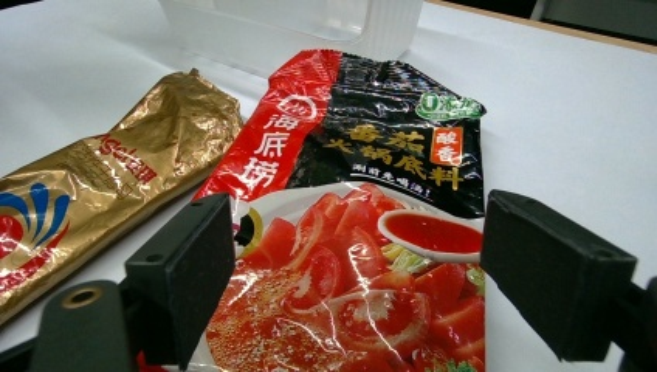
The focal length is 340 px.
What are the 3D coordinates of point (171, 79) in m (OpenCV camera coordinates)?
(-0.113, -0.076, 0.241)

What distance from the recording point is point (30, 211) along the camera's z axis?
167 millimetres

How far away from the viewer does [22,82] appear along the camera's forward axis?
0.31m

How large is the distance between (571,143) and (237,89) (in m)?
0.26

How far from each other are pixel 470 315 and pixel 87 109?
1.037 ft

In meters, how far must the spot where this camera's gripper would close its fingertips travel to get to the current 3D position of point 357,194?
0.04

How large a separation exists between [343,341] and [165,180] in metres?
0.14

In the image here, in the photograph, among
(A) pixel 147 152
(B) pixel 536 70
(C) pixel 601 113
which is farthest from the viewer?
(B) pixel 536 70

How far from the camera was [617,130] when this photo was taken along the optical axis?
242mm

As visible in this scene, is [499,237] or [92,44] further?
[92,44]

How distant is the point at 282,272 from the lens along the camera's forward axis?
13.3 centimetres

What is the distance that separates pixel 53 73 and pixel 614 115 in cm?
49.0

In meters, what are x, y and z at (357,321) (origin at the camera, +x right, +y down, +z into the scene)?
(0.010, 0.046, 0.113)

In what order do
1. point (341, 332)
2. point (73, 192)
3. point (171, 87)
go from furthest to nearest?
1. point (171, 87)
2. point (73, 192)
3. point (341, 332)

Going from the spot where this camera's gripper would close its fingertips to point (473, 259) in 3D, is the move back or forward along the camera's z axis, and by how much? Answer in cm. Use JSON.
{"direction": "forward", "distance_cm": 2.4}

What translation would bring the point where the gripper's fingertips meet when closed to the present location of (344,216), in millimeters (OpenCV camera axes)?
(-1, 7, 34)

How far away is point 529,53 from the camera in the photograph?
32.5cm

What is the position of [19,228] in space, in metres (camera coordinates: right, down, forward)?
(-0.149, 0.021, 0.162)

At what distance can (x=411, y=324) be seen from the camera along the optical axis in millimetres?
113

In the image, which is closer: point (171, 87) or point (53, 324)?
point (53, 324)

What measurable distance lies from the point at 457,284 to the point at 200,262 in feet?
0.32

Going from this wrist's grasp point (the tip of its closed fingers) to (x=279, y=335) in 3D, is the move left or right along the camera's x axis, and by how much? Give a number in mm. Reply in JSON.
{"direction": "left", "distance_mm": 25}

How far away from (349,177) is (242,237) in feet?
0.19

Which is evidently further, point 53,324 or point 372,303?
point 372,303

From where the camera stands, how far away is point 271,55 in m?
0.27

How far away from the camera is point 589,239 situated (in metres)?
0.07

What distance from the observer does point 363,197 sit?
0.15 metres
